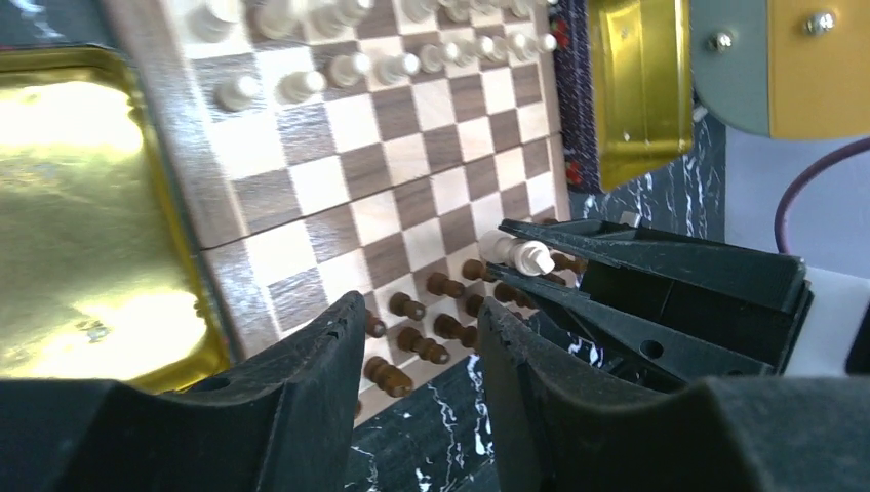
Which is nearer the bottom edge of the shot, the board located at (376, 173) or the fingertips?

the fingertips

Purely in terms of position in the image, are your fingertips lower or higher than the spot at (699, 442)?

higher

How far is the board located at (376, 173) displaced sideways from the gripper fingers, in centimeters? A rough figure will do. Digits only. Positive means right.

-3

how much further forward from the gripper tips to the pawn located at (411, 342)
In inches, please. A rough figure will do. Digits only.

2

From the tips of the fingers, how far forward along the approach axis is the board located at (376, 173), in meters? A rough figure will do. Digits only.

0.13

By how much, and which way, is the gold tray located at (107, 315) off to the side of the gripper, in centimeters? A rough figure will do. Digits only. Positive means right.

-16

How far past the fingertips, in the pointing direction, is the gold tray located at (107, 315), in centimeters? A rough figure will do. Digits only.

3

